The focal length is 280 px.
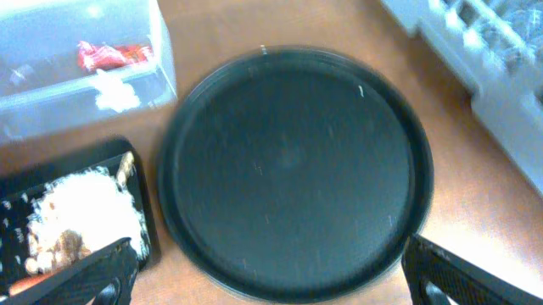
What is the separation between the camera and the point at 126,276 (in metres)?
0.088

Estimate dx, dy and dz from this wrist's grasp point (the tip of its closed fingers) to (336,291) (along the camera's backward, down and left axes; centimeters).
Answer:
(-21.4, 12.3, -7.4)

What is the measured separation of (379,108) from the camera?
0.402m

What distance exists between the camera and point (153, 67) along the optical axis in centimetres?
34.6

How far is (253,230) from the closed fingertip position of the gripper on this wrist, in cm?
26.3

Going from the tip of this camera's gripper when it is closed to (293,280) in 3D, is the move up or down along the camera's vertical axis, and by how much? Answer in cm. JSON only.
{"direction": "down", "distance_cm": 11.7}

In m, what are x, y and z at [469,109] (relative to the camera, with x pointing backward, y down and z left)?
(-0.397, -0.063, -0.288)

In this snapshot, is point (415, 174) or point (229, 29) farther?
point (229, 29)

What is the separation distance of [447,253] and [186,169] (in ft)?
1.152

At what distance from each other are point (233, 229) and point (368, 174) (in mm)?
190

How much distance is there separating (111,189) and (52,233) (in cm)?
8.8

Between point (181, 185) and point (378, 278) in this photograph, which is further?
point (181, 185)

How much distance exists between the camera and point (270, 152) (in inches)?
15.27

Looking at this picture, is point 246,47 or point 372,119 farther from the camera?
point 246,47

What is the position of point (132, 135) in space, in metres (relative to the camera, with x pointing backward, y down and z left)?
(-0.415, -0.026, 0.211)

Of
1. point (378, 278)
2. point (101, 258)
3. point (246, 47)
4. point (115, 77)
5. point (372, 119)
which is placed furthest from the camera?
point (246, 47)

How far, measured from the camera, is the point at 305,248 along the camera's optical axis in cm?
33.7

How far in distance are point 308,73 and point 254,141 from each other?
14.3 centimetres

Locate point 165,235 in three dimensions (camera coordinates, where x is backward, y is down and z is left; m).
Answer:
(-0.355, 0.106, 0.137)

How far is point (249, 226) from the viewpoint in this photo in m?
0.352

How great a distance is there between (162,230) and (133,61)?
0.935 feet

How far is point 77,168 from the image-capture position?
0.392 metres

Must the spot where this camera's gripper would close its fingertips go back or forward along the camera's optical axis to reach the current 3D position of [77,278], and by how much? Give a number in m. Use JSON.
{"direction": "back", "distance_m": 0.028}

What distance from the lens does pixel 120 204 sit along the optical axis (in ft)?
1.215

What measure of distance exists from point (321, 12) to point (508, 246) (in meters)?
0.444

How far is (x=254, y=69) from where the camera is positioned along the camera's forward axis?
439mm

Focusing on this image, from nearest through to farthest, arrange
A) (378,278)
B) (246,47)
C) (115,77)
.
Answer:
(378,278) < (115,77) < (246,47)
